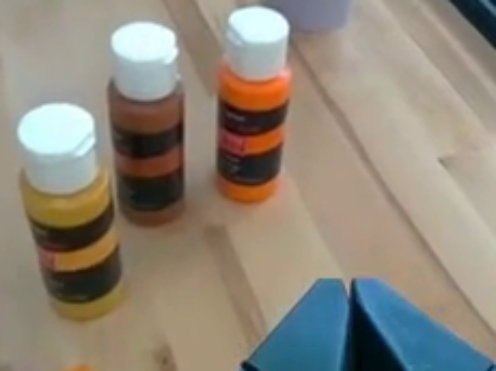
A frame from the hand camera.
If the white cap @ (259, 29) were slid straight toward the small brown bottle @ (143, 89), would it move right or left across the image?
left
Answer true or false: the white cap @ (259, 29) is to the left of the small brown bottle @ (143, 89).
false
With pixel rows counted downward from the top edge, which has the larger row number, the small brown bottle @ (143, 89) or the white cap @ (259, 29)?
the small brown bottle
